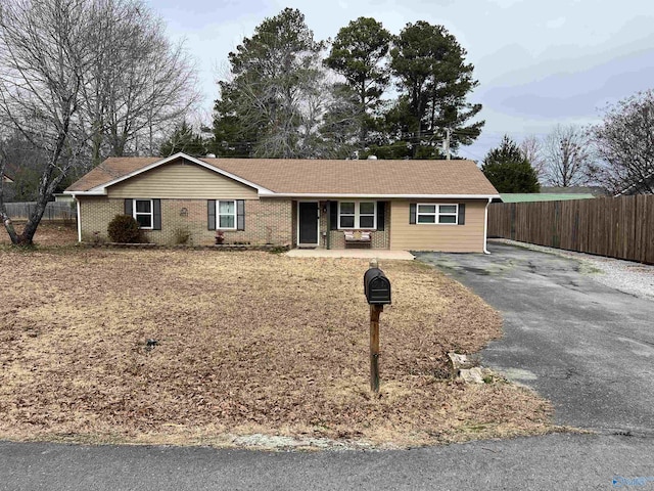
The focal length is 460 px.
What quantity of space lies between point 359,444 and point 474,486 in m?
0.83

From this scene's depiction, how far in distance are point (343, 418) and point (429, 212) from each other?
1491 centimetres

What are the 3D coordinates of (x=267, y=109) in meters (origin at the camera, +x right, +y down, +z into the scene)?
(-4.00, -9.05, 30.91)

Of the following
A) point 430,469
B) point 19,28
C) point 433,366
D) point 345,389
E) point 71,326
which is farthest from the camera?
point 19,28

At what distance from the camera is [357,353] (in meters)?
5.35

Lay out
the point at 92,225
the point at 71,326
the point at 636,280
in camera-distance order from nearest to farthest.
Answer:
the point at 71,326 < the point at 636,280 < the point at 92,225

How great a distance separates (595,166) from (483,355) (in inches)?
1283

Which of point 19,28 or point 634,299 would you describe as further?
point 19,28

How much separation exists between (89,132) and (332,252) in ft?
45.3

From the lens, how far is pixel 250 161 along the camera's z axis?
21.2 m

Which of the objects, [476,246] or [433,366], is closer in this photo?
[433,366]

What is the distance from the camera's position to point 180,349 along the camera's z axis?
5.37 metres

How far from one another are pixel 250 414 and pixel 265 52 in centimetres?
3194

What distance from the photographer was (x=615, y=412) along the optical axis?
12.6 feet

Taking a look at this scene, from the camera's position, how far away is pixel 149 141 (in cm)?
2648

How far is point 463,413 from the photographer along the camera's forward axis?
379 centimetres

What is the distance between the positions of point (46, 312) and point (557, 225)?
18.6m

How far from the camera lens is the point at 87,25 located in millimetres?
15445

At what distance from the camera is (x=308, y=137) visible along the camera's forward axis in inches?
1187

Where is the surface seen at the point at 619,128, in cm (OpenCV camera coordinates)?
(1752, -700, 2767)

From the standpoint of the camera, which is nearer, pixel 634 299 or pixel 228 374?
pixel 228 374

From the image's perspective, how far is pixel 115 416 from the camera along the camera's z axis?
372 cm

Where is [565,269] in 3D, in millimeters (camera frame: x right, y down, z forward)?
(6769, 681, 13117)
